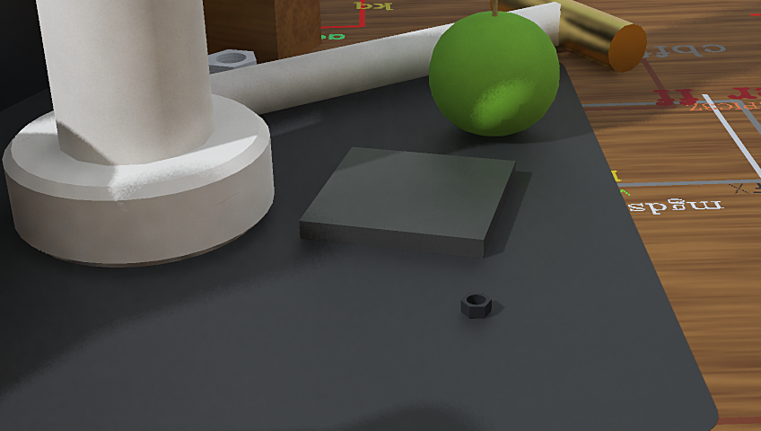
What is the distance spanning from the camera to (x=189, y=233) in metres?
0.458

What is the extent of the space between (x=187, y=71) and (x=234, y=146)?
0.036 metres

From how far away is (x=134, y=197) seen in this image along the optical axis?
444 mm

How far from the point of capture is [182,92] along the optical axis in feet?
1.512

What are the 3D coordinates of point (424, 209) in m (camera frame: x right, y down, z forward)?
(0.018, -0.002, 0.481)

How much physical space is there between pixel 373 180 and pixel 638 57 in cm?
20.8

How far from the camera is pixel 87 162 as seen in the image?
1.526ft

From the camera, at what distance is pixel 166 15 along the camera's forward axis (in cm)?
44.4

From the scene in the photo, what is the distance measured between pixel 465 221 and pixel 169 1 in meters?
0.142

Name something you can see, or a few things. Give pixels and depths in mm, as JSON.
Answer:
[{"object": "nut", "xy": [476, 305], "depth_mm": 419}]

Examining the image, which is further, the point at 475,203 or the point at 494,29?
the point at 494,29

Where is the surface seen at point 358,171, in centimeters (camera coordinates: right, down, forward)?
(-1.0, -1.9, 51.5)

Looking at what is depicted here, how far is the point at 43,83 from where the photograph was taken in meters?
0.637

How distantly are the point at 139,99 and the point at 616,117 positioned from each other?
0.813 ft

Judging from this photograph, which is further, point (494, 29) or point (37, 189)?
point (494, 29)

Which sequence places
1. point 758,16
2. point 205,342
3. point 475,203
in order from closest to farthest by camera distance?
1. point 205,342
2. point 475,203
3. point 758,16

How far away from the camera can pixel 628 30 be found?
0.630 m

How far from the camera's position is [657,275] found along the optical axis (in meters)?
0.445
